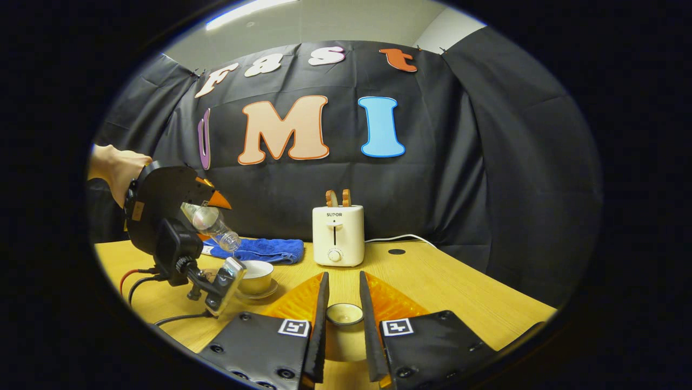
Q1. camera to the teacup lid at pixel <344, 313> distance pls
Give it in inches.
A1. It's roughly 3.8 in from the lens.

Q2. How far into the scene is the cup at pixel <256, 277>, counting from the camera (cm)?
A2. 21.7 cm from the camera.

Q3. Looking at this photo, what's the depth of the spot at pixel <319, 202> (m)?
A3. The camera is 0.651 m from the spot at pixel <319, 202>.

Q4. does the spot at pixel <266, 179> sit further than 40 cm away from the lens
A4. Yes.

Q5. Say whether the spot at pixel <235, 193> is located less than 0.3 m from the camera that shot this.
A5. No.

